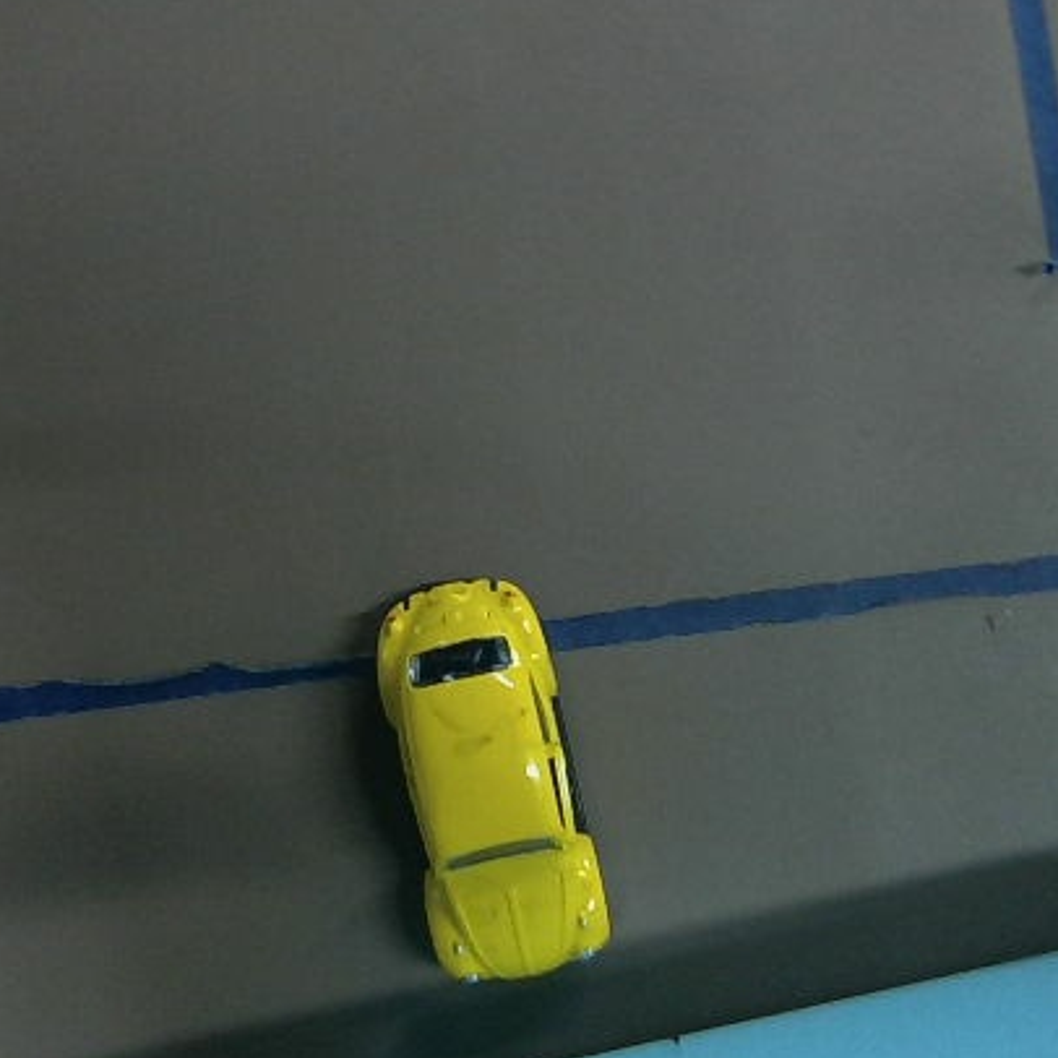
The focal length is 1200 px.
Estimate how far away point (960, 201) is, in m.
0.341
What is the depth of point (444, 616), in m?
0.316
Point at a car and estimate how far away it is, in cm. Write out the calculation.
Location: (467, 681)
Edge pixels: (449, 583), (530, 976)
Span in the image = sqrt((530 - 449)**2 + (976 - 583)**2) = 401 px
Actual span ~ 10.5 cm
Distance = focal length * actual span / span in the image = 1200 * 10.5 / 401 = 31.4 cm
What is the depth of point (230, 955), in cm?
33.7
